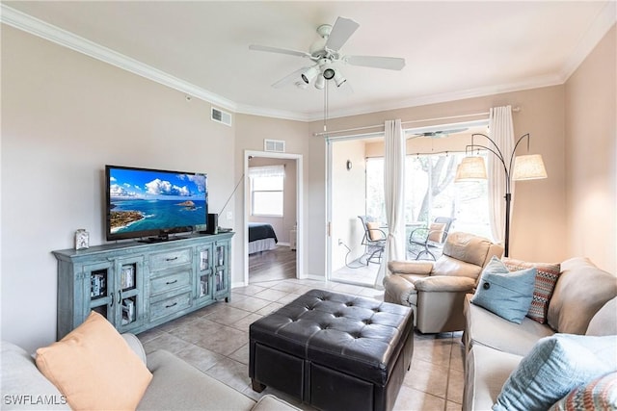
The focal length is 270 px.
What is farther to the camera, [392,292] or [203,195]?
[203,195]

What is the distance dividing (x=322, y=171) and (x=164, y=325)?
127 inches

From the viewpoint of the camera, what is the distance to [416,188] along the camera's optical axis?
19.6 feet

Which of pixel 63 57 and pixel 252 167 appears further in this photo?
pixel 252 167

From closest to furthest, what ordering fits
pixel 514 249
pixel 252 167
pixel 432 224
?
pixel 514 249, pixel 432 224, pixel 252 167

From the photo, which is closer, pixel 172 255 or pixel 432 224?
pixel 172 255

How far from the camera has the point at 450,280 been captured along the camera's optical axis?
9.05 ft

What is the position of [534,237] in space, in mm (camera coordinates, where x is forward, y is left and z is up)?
(3404, -2808, -395)

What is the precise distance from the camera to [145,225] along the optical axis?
2.95 m

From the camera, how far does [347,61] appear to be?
2.39m

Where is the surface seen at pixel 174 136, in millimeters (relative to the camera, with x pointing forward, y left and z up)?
(3543, 1726, 897)

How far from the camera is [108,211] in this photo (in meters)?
2.64

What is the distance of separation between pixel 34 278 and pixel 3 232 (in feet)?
1.46

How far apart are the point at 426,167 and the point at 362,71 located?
345 centimetres

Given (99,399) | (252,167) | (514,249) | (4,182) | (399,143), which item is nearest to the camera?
(99,399)

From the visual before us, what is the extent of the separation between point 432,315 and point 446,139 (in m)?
4.29

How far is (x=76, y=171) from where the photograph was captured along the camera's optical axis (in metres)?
2.62

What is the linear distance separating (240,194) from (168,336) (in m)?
2.27

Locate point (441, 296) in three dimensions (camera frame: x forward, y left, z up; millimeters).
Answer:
(2738, -1324, -915)

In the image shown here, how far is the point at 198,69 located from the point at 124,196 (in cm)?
167

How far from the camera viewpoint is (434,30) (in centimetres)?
242

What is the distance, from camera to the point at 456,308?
2746 mm

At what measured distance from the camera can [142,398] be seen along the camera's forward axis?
1245 millimetres
